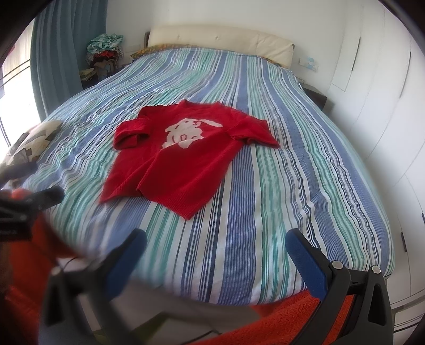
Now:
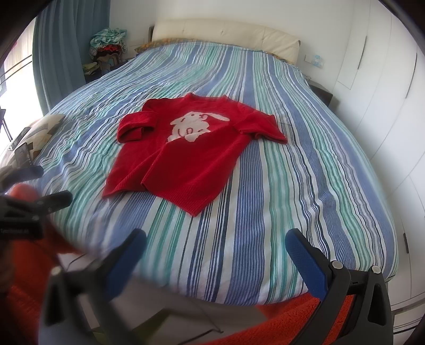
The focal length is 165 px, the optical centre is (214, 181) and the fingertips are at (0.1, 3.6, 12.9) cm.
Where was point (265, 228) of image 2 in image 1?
[256, 230]
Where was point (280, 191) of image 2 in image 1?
[272, 194]
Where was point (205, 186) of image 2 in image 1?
[198, 191]
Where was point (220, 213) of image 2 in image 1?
[213, 216]
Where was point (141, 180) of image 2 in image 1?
[136, 186]
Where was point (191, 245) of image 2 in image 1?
[184, 247]
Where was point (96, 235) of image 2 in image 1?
[94, 239]
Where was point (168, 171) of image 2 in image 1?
[162, 176]
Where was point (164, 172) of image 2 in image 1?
[159, 178]
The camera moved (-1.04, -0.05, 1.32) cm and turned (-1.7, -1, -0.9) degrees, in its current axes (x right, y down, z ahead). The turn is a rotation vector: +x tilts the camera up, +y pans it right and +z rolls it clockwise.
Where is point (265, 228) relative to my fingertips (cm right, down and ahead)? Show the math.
In image 1: (256, 230)
Lens distortion: small
Without the rotation = (256, 230) rotated by (1.7, 1, 0.9) degrees = (258, 226)
Parallax in x = 258 − 265 = -7 px, too small to triangulate
Depth ≈ 28.6 cm
Right of the camera ≈ 9.5 cm
Down from the camera ≈ 8.7 cm
Offset = (right, down, depth) − fingertips = (9.5, 8.7, 28.6) − (0.1, 3.6, 12.9) = (9.4, 5.1, 15.7) cm
Between the fingers? no
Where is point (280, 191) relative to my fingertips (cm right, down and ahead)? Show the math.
In image 1: (272, 194)
Lens distortion: small
Without the rotation = (272, 194) rotated by (1.7, 1, 0.9) degrees = (275, 190)
Parallax in x = 275 − 280 = -5 px, too small to triangulate
Depth ≈ 34.3 cm
Right of the camera ≈ 14.7 cm
Down from the camera ≈ 2.2 cm
Offset = (right, down, depth) − fingertips = (14.7, 2.2, 34.3) − (0.1, 3.6, 12.9) = (14.6, -1.4, 21.4) cm
Between the fingers? no
